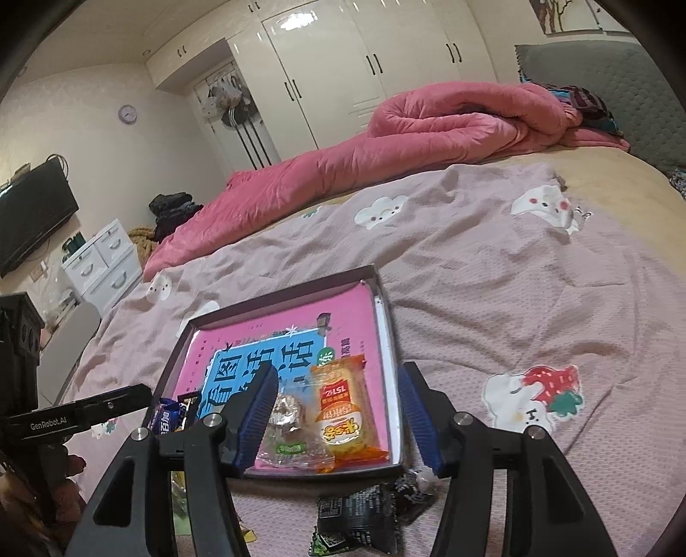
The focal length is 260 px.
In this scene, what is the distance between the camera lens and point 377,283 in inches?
11.46

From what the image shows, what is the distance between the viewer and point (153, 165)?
181.8cm

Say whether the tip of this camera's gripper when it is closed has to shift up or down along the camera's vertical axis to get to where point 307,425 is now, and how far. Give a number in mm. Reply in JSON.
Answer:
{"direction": "down", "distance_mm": 49}

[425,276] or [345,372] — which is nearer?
[345,372]

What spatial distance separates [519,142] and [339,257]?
0.75 m

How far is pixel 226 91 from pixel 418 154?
9.851 feet

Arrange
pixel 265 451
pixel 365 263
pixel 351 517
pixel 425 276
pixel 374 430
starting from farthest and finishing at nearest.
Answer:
1. pixel 365 263
2. pixel 425 276
3. pixel 374 430
4. pixel 265 451
5. pixel 351 517

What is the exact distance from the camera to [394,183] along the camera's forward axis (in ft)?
1.52

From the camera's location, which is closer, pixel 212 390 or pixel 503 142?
pixel 212 390

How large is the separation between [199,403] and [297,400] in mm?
176

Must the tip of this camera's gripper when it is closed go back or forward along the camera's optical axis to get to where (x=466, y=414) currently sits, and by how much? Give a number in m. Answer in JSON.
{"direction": "back", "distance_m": 0.056}

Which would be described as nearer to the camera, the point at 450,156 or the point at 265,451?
the point at 265,451

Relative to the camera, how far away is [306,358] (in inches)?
10.73

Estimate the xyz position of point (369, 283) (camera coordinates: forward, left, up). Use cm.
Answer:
(30.9, -3.5, 1.9)

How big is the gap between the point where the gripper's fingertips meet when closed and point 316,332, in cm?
17.0

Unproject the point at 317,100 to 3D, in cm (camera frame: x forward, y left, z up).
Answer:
(192.9, 20.9, 185.7)

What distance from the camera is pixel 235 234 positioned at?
2.216ft

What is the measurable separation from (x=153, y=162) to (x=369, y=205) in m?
2.59

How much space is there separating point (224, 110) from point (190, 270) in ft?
10.17

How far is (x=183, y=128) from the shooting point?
220.0 centimetres

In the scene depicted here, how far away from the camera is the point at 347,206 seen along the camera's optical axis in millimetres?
468

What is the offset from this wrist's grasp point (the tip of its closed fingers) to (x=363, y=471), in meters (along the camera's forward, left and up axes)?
(0.012, -0.014, -0.072)

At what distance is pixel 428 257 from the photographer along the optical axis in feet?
0.95

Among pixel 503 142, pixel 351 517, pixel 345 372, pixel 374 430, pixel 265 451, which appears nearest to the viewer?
pixel 351 517

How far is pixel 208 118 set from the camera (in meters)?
2.42

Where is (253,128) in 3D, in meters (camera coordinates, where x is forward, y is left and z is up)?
(2.593, 1.054, 2.097)

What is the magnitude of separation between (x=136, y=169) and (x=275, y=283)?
241.3cm
